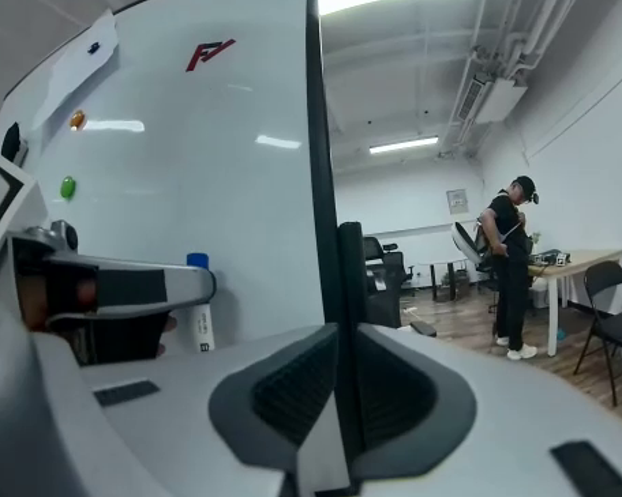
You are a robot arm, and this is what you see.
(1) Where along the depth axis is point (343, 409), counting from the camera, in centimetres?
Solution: 17.8 cm
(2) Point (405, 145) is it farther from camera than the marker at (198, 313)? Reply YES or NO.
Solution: YES
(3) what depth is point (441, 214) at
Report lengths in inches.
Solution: 151.5 in
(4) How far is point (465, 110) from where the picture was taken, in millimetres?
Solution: 2203 mm
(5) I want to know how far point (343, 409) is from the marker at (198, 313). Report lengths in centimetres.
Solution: 16.1 cm
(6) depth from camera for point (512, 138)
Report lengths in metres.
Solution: 2.229 m
